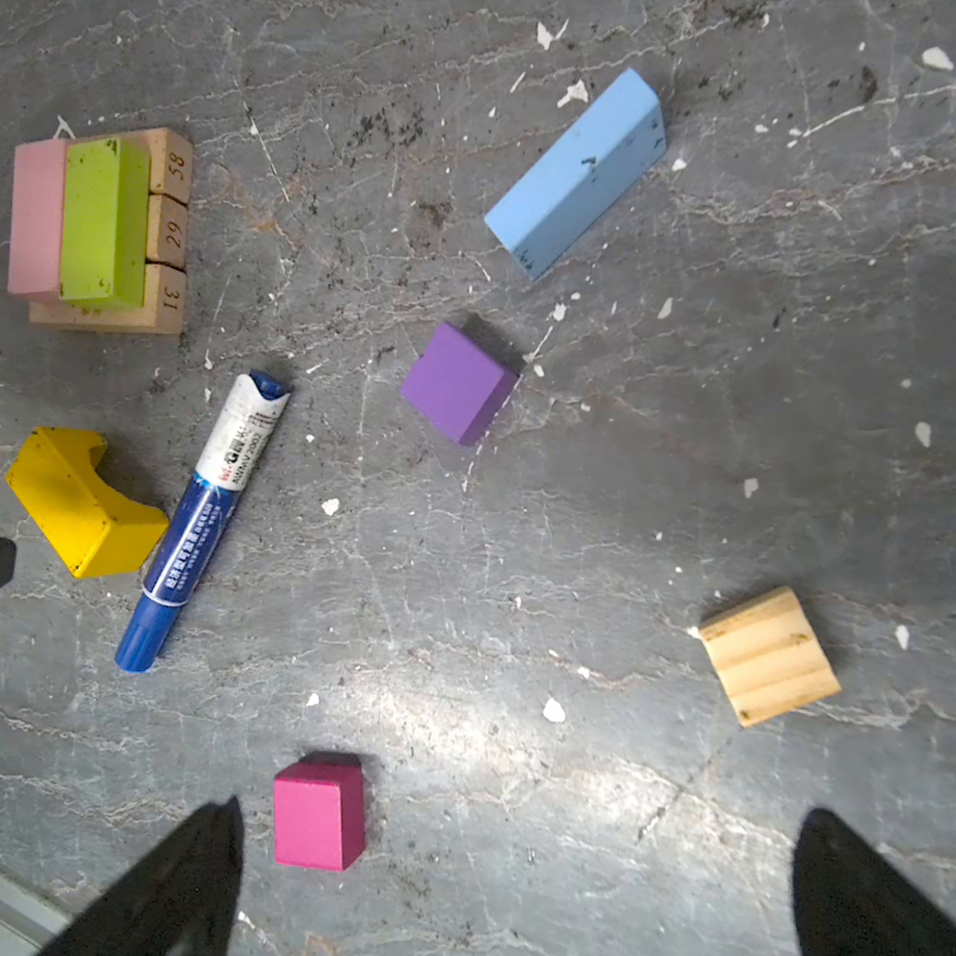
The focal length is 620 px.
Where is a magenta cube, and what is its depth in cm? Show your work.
Location: (316, 813)
Edge pixels: (274, 811), (366, 811)
Span in the image = 366 - 274 = 92 px
Physical span ≈ 3.4 cm
Depth = focal length * physical span / span in the image = 620 * 3.4 / 92 = 22.9 cm
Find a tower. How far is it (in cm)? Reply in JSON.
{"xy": [98, 230], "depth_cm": 24.8}
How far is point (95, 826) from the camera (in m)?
0.28
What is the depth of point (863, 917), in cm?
7.8
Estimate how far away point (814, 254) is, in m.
0.20
